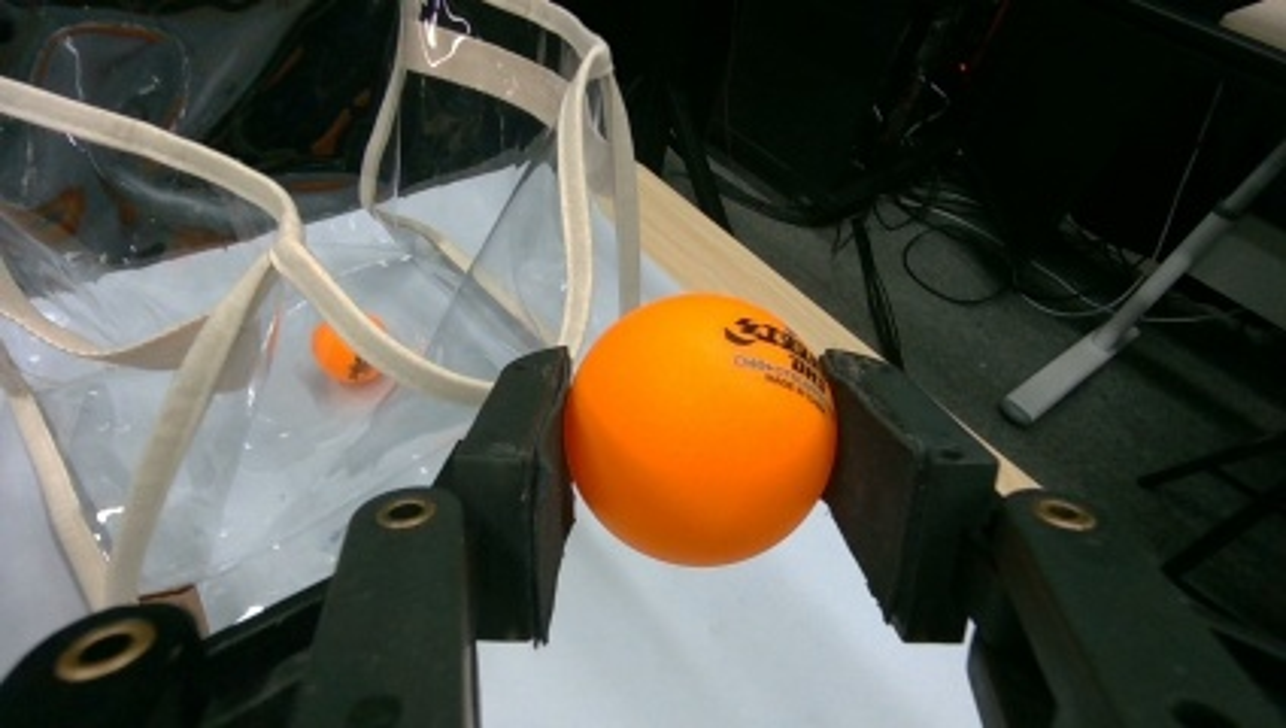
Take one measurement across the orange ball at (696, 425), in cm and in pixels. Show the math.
Physical span ~ 3.6 cm
Endpoints: (605, 334), (796, 525)
Apparent span = sqrt((796 - 605)**2 + (525 - 334)**2) = 270 px
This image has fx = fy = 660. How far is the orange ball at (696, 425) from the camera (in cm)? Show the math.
Depth = focal length * physical span / apparent span = 660 * 3.6 / 270 = 8.8 cm
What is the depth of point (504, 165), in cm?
53.4
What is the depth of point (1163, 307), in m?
1.459
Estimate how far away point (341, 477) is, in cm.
33.5
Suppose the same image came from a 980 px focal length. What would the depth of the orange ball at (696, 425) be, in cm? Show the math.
Depth = focal length * physical span / apparent span = 980 * 3.6 / 270 = 13.1 cm
